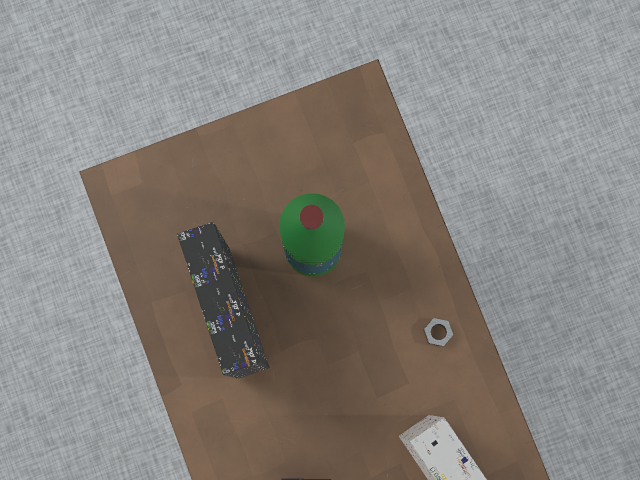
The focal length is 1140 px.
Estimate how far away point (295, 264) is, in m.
1.653
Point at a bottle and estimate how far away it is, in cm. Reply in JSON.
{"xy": [312, 234], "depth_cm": 147.2}
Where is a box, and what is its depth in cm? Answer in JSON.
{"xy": [223, 301], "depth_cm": 146.3}
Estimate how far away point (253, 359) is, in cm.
145.3
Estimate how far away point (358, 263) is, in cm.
174.9
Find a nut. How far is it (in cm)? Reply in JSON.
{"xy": [447, 332], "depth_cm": 171.4}
